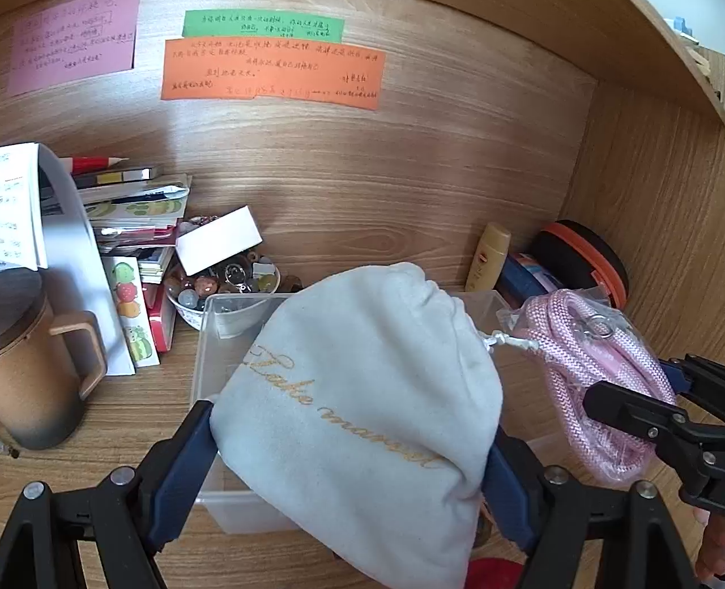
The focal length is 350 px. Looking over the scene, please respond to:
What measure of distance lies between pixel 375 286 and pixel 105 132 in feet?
1.03

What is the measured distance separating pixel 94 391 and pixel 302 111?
317mm

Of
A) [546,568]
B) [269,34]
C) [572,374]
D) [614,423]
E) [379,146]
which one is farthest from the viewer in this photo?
[379,146]

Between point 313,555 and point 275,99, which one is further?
point 275,99

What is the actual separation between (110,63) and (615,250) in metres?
0.60

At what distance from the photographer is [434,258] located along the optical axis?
444 mm

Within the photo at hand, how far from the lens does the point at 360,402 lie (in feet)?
0.30

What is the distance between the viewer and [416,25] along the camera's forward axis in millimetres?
270

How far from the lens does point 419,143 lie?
0.35 metres

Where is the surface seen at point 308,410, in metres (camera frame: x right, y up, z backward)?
(-0.015, -0.032, -0.092)

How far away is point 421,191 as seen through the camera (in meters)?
0.39

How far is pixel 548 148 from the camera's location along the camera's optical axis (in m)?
0.40

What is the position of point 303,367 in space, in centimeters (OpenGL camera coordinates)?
(-1.7, -2.1, -9.7)

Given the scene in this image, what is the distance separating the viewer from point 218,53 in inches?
9.28

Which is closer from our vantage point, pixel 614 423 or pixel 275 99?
pixel 614 423

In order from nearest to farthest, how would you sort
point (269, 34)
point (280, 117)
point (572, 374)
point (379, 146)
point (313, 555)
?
point (572, 374) < point (313, 555) < point (269, 34) < point (280, 117) < point (379, 146)

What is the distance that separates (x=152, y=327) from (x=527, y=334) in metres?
0.27

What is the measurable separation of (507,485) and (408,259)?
14.58 inches

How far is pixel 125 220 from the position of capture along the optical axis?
0.643 feet

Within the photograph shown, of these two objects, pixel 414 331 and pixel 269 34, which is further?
pixel 269 34

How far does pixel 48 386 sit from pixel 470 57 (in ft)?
1.59

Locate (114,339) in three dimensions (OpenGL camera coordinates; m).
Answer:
(-0.199, -0.034, -0.226)

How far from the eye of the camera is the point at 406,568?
75 mm
